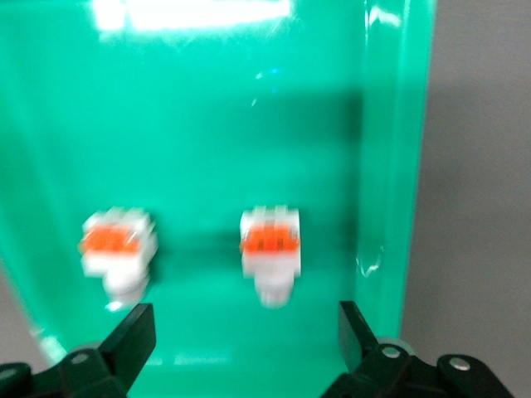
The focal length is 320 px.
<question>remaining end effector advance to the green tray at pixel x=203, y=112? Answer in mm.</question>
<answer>About 44 mm.</answer>
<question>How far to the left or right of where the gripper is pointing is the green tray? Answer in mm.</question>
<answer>Left by 29 mm.</answer>
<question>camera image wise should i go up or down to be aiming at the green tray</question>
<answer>Up.</answer>
